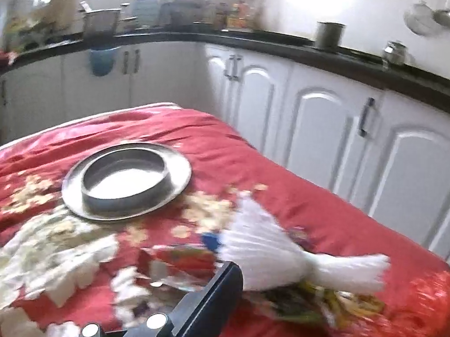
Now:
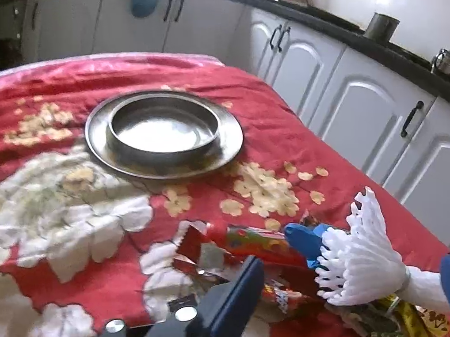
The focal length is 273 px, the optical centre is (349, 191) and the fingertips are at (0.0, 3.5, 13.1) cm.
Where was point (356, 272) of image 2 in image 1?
[242, 262]
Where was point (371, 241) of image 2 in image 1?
[256, 235]
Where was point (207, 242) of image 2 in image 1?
[154, 259]
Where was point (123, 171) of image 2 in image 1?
[94, 218]
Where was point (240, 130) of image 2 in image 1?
[188, 165]
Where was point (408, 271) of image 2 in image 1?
[312, 258]
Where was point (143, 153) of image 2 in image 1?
[108, 201]
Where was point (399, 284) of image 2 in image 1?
[300, 270]
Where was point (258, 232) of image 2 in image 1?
[194, 246]
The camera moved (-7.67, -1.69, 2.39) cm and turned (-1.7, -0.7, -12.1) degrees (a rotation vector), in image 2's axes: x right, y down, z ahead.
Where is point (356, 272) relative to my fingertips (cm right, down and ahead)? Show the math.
Match in image 1: (242, 262)
Lens distortion: too large to triangulate
Estimated depth ≈ 13.3 cm
Right of the camera ≈ 0.4 cm
Down from the camera ≈ 4.1 cm
From the fingertips = (right, down, depth) - fingertips = (0.4, 4.1, 13.3) - (0.0, 3.5, 13.1) = (0.4, 0.6, 0.2) cm
Would closing now pinch that exact spot? yes
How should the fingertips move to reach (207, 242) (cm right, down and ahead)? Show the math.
Match in image 1: (154, 259)
Lens distortion: too large to triangulate
Estimated depth ≈ 16.2 cm
Right of the camera ≈ -9.4 cm
Down from the camera ≈ 3.4 cm
From the fingertips = (right, down, depth) - fingertips = (-9.4, 3.4, 16.2) - (0.0, 3.5, 13.1) = (-9.4, -0.1, 3.1) cm
Would closing now pinch that exact spot? no
